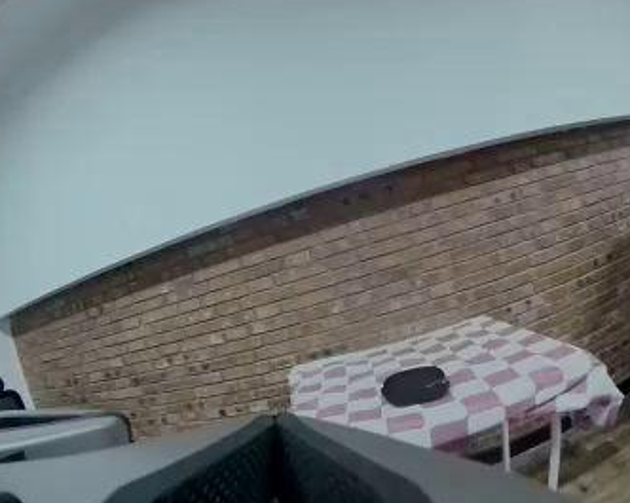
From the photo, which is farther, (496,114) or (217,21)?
(217,21)

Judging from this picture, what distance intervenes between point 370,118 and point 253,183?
0.520 meters

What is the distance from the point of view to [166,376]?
1.198 meters

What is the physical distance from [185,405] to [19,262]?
125.6 centimetres

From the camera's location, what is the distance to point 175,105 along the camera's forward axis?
111.2cm

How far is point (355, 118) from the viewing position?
107.4 cm

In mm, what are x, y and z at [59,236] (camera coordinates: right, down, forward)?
(-1273, -102, 1122)

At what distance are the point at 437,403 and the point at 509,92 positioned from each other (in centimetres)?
125.0

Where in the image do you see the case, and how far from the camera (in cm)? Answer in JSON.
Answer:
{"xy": [414, 388], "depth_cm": 66.5}

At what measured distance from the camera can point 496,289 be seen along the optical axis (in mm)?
1134

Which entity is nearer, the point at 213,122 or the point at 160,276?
the point at 213,122

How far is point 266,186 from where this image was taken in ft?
3.546

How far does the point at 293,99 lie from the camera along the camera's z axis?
1.090 meters

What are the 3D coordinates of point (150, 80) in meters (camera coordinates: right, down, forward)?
(-0.747, -0.824, 1.124)

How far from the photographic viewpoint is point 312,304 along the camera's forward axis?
46.42 inches

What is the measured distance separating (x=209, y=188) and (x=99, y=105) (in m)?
0.815

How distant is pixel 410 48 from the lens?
1080 millimetres
